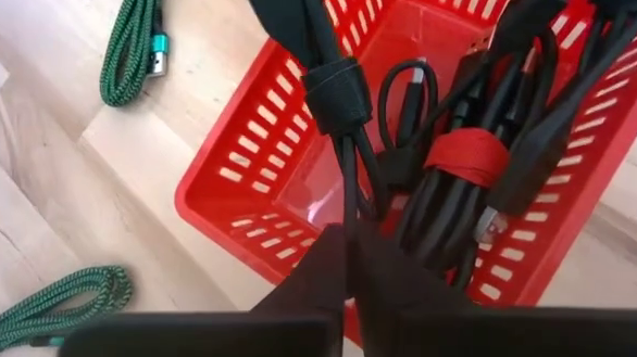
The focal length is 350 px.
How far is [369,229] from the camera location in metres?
0.100

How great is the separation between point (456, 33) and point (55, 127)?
0.237 m

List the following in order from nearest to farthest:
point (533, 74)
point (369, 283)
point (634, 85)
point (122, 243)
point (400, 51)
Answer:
point (369, 283) → point (634, 85) → point (533, 74) → point (400, 51) → point (122, 243)

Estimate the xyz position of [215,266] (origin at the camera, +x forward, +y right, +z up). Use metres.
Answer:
(0.179, -0.052, -0.045)

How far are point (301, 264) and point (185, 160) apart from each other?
13.8cm

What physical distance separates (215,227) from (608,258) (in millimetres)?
153

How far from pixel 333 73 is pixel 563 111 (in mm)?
72

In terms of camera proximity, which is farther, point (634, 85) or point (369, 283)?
point (634, 85)

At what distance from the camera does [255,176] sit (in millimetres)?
152

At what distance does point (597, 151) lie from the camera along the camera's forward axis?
0.099 m

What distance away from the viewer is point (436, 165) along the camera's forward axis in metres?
0.128

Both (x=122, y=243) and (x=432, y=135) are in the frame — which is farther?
(x=122, y=243)

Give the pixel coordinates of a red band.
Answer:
(463, 154)

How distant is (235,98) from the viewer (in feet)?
0.410

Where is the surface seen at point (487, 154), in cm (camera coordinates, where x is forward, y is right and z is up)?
(12.0, 5.8, 0.8)

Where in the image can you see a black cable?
[336, 89]

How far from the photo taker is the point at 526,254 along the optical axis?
0.102 meters

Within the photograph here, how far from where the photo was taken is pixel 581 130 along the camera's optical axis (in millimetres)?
111

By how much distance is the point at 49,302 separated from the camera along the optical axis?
0.187 meters
